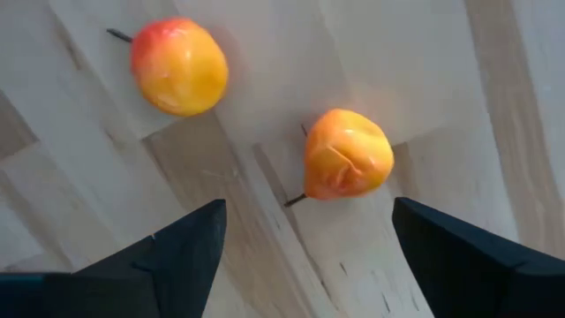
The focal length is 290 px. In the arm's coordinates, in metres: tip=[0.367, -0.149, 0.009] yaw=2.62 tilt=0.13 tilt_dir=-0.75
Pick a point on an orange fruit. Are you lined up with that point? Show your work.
Orange fruit: at (346, 155)
Where the gripper would land: (315, 208)
Gap right in the picture ≈ 0.008 m
Gap up in the picture ≈ 0.026 m
Picture right, in the arm's axes = (cos(yaw), sin(yaw)) = (cos(2.62), sin(2.62)) = (-0.867, 0.498)
Picture up, in the arm's axes = (-sin(yaw), cos(yaw)) = (-0.498, -0.867)
Move = gap right · picture right + gap up · picture up = 0.008 · (-0.867, 0.498) + 0.026 · (-0.498, -0.867) = (-0.020, -0.019) m
New position = tip + move = (0.367, -0.149) + (-0.020, -0.019) = (0.347, -0.168) m
Length of the move = √((-0.020)² + (-0.019)²) = 0.028 m
Lined up (within 0.02 m)? 0.028 ≥ 0.02, so no
